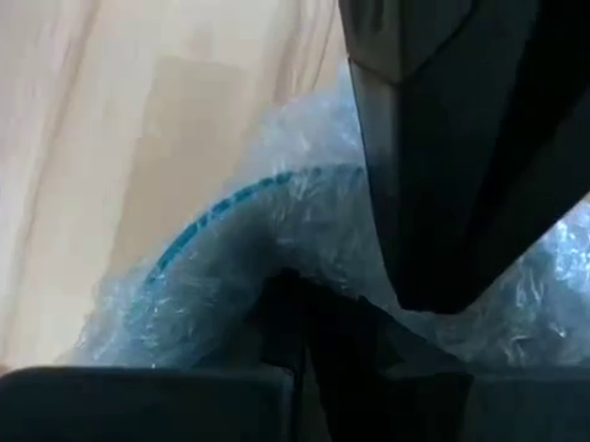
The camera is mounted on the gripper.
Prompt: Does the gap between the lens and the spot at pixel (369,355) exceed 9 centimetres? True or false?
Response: False.

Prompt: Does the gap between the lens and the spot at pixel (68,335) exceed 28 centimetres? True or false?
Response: False.

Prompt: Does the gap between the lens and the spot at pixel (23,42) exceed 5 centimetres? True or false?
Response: True.

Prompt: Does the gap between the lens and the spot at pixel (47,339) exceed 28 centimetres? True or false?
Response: False.

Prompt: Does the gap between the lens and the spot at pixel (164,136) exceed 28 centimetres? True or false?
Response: False.

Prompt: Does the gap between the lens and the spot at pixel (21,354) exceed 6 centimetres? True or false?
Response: True.

